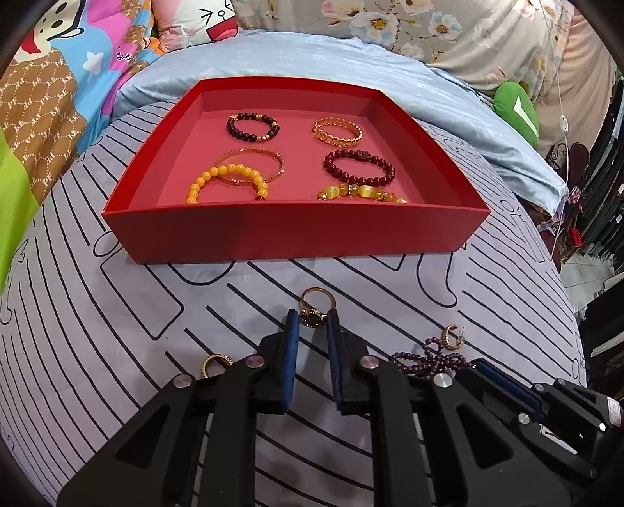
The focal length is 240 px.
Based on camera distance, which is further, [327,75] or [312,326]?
[327,75]

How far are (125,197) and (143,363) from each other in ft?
0.316

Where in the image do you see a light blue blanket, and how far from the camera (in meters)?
[312, 54], 0.438 meters

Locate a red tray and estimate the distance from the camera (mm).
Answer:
(296, 230), 123 mm

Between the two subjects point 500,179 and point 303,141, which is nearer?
point 303,141

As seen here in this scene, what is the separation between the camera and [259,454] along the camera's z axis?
0.084m

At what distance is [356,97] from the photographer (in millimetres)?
269

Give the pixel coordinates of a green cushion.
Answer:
(514, 111)

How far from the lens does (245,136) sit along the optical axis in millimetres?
215

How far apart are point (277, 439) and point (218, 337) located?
6.2 centimetres

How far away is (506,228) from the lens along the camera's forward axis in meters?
0.209

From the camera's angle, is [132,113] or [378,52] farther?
[378,52]

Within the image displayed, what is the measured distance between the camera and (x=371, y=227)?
0.422 ft

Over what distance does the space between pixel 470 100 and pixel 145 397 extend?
3.656ft

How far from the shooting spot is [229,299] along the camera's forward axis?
128 mm

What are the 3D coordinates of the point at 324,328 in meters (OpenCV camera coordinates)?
(0.007, 0.041, 0.128)

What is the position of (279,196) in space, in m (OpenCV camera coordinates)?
(-0.025, -0.043, 0.177)

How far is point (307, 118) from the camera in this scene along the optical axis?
26.5 centimetres

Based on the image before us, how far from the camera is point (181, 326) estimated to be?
0.114 metres

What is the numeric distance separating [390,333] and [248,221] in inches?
3.97
